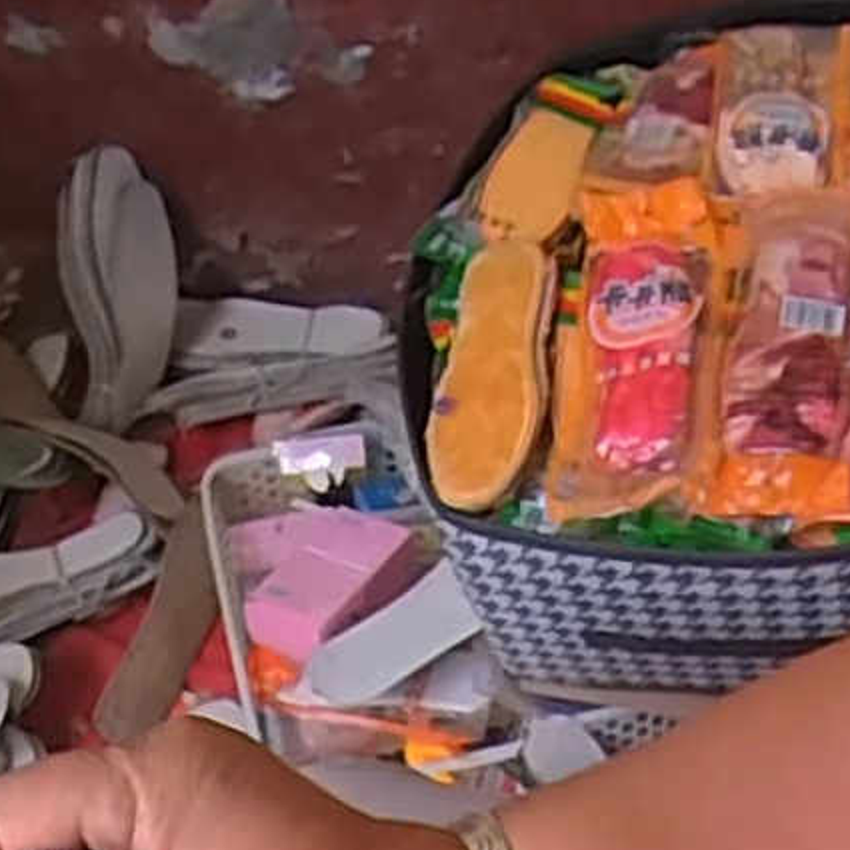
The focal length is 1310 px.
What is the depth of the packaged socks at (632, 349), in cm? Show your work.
Opposite edges: (651, 184), (623, 513)
Physical size ≈ 18.1 cm
Size in pixels = √((651 - 623)² + (513 - 184)²) = 330 px
Distance = focal length × physical size / size in pixels = 1310 × 18.1 / 330 = 71.9 cm
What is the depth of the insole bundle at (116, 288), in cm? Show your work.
Opposite edges: (116, 145), (116, 433)
Physical size ≈ 24.9 cm
Size in pixels = 433 - 145 = 288 px
Distance = focal length × physical size / size in pixels = 1310 × 24.9 / 288 = 113.3 cm
